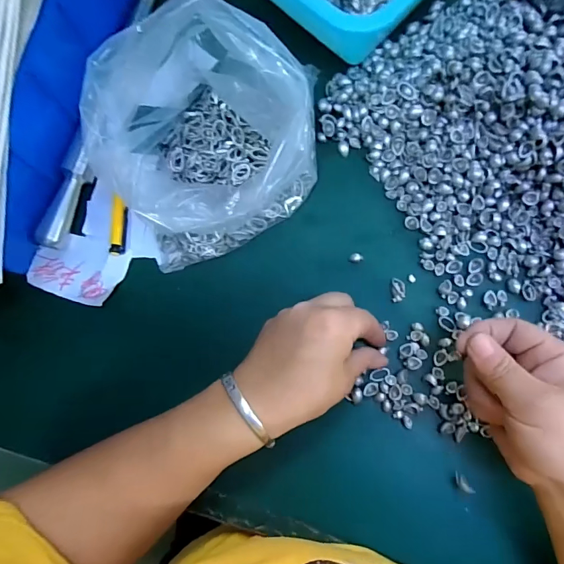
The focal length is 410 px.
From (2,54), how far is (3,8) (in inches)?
0.98

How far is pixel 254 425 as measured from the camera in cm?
24.3

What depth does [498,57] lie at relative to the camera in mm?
315

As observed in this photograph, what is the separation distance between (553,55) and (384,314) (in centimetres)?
22.9

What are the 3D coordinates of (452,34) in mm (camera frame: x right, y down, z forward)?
(138, -194, 342)

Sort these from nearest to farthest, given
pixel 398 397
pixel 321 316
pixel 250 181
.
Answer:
pixel 321 316, pixel 398 397, pixel 250 181

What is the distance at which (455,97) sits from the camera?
317mm

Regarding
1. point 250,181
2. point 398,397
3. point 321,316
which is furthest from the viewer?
point 250,181

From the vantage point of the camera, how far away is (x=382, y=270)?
33.0 cm

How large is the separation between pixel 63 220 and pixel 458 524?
0.388 meters

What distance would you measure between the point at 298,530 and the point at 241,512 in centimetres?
4.5

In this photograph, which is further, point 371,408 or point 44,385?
point 44,385

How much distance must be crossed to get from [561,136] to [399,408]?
0.234 meters

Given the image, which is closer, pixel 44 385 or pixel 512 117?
pixel 512 117

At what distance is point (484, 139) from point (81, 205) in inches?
12.86

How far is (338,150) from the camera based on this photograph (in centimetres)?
35.6

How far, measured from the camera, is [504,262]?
1.037 ft

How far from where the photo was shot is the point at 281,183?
0.339m

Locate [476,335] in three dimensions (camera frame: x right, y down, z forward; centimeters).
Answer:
(11.7, 3.3, 23.3)

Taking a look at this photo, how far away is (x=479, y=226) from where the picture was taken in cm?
32.5

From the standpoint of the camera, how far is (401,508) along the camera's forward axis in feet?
0.935

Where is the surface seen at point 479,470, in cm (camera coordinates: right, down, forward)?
(15.0, 14.4, 28.2)

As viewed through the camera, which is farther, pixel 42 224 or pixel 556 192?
pixel 42 224
